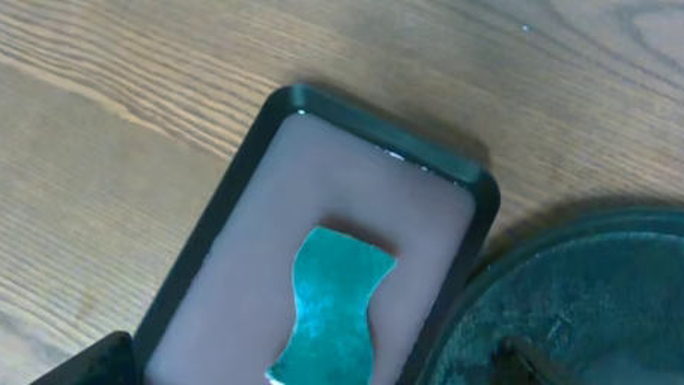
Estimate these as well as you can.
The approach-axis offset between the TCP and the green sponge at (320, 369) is 17.6 cm.
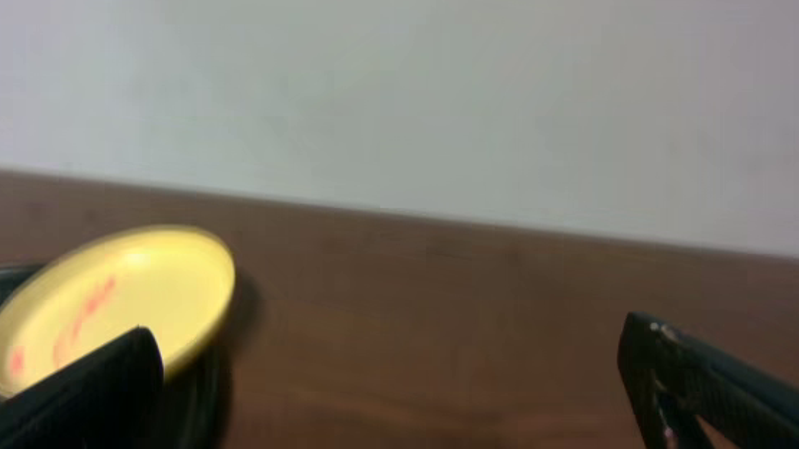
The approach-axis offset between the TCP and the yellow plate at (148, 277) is 27.6 cm.
